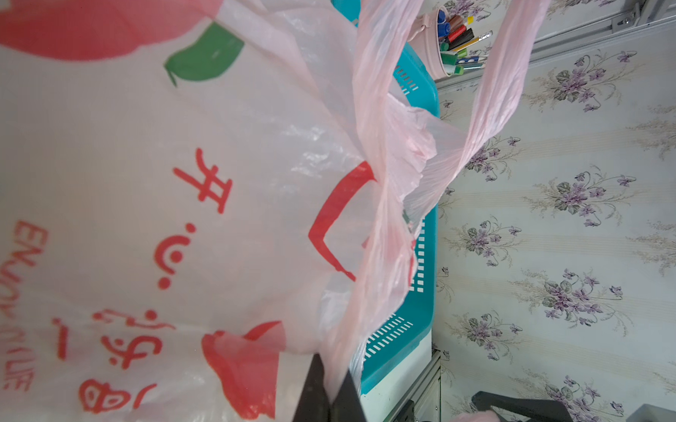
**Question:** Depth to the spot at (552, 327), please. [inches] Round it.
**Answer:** 24 in.

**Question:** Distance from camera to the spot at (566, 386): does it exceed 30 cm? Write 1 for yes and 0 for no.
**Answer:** 1

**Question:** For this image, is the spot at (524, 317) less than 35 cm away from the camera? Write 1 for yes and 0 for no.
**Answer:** 0

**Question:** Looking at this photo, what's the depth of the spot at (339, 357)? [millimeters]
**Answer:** 83 mm.

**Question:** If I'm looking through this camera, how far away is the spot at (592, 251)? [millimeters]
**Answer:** 580 mm.

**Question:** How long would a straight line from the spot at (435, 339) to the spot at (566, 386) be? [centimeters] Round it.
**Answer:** 29 cm.

